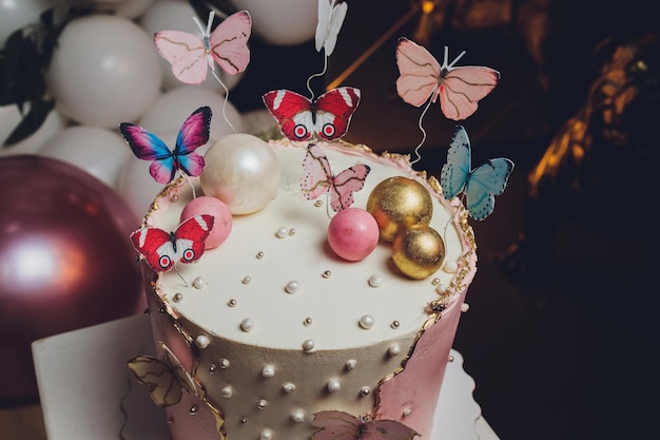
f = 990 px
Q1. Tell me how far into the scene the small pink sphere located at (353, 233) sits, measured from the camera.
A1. Around 51.7 centimeters

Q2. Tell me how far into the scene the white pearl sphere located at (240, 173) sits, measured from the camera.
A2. Around 54.5 centimeters

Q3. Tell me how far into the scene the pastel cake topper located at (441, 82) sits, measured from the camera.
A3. Around 52.6 centimeters

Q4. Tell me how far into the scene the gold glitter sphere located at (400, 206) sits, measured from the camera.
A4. Around 53.8 centimeters

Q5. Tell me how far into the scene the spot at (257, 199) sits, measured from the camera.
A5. Around 55.4 centimeters

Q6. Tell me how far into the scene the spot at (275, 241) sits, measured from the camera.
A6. Around 54.5 centimeters

